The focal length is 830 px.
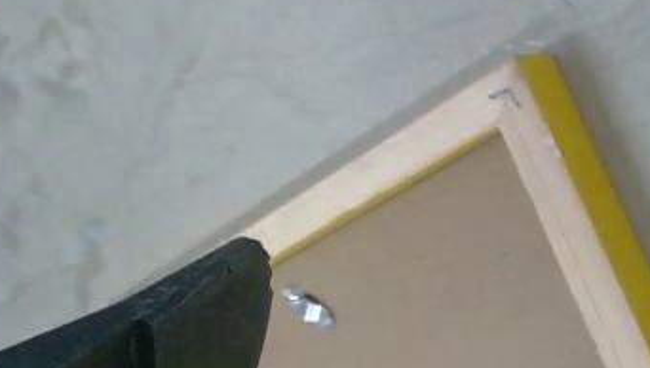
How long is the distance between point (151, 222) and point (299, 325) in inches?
3.72

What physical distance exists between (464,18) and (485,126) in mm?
35

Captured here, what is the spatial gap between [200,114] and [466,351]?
5.94 inches

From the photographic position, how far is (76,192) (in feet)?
1.40

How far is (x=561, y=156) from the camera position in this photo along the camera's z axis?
22.8cm

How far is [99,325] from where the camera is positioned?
110mm

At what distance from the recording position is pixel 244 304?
0.470ft

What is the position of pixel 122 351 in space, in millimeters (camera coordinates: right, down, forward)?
(-22, 19, 103)

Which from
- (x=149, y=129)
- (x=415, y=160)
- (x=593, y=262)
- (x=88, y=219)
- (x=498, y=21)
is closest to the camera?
(x=593, y=262)

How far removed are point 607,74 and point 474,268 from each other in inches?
3.09

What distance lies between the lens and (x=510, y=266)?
0.26 m

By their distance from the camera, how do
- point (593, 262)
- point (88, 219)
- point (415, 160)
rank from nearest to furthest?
point (593, 262) → point (415, 160) → point (88, 219)

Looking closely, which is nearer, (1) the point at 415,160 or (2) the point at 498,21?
(2) the point at 498,21

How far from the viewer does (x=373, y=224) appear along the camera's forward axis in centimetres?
29.5

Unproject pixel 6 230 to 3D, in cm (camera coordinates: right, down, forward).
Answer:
(-16.0, 2.4, 47.6)

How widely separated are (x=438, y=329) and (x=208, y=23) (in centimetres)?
15.4

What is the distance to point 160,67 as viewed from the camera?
36.9 centimetres

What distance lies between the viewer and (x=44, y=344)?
10.7 cm

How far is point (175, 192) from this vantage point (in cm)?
37.2

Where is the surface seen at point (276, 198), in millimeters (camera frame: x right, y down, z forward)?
(-17, 5, 328)

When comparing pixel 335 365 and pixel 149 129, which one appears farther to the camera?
pixel 149 129

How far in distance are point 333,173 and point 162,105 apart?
0.10m
